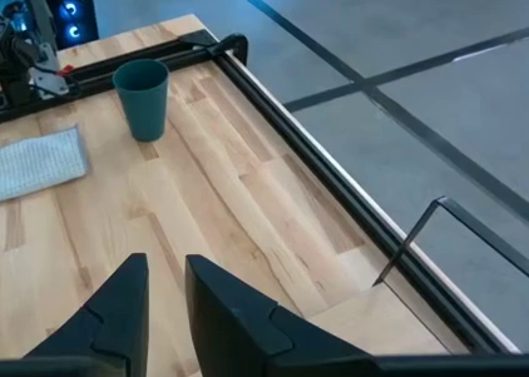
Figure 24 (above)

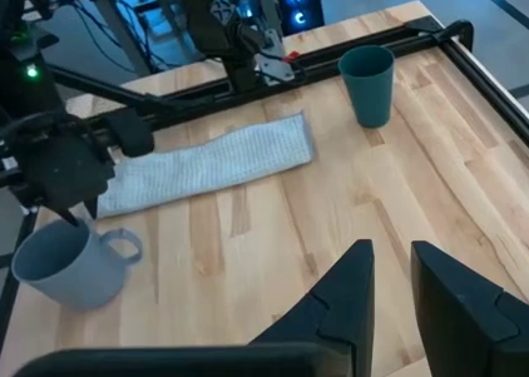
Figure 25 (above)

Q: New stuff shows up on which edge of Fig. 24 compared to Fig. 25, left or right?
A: Right.
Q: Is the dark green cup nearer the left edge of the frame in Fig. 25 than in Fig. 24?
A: No.
